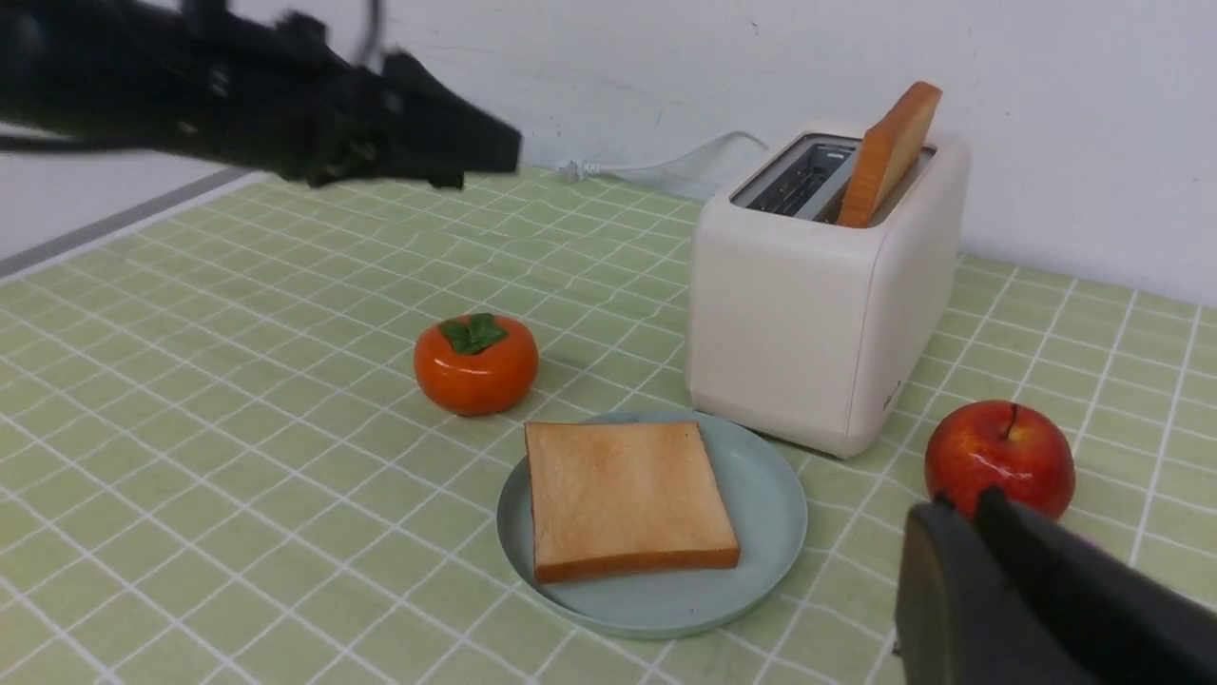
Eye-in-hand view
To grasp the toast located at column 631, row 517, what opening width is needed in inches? Approx. 4.5 in
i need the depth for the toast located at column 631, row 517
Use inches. Approx. 19.7 in
